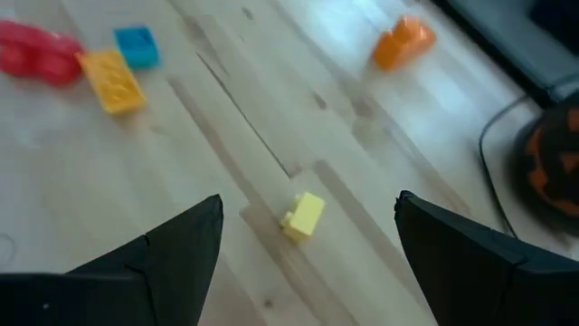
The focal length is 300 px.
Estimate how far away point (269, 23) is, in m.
0.36
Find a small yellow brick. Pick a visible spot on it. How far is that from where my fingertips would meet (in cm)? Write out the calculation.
Where the fingertips would meet: at (316, 211), depth: about 10.9 cm
Small yellow brick: at (303, 215), depth: about 24.0 cm
Ahead = object depth - fingertip depth = 24.0 - 10.9 = 13.1 cm
Right of the fingertips: about 0.2 cm
Down from the fingertips: about 2.6 cm
Straight-line distance = sqrt(ahead^2 + right^2 + down^2) = sqrt(13.1^2 + 0.2^2 + 2.6^2) = 13.4 cm
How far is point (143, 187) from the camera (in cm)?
25.1
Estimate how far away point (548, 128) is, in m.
0.28
